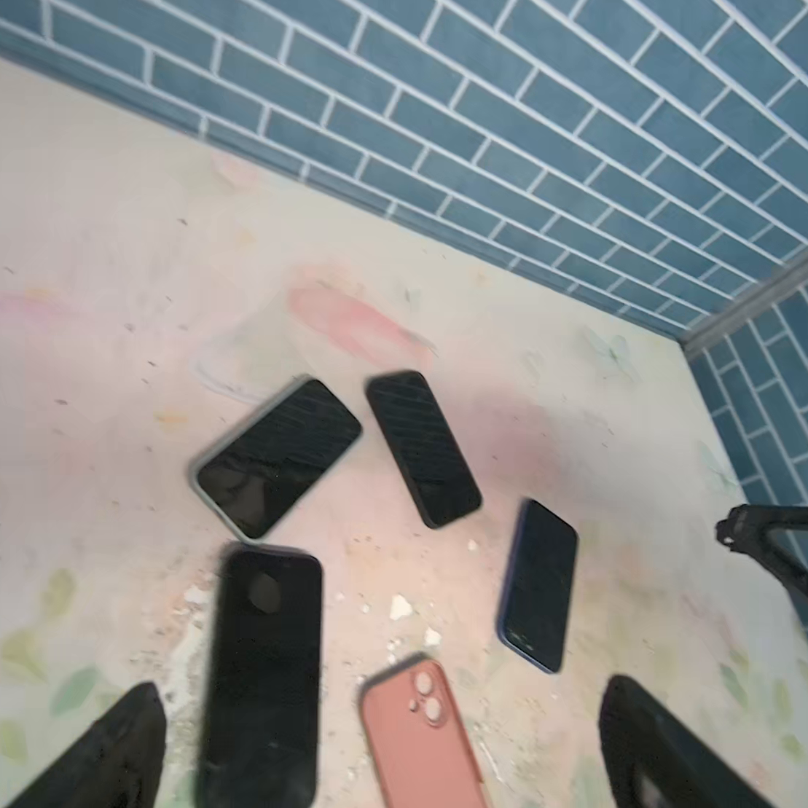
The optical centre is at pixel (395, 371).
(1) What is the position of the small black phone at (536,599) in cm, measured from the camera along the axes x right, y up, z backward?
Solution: (14.7, -16.0, -45.9)
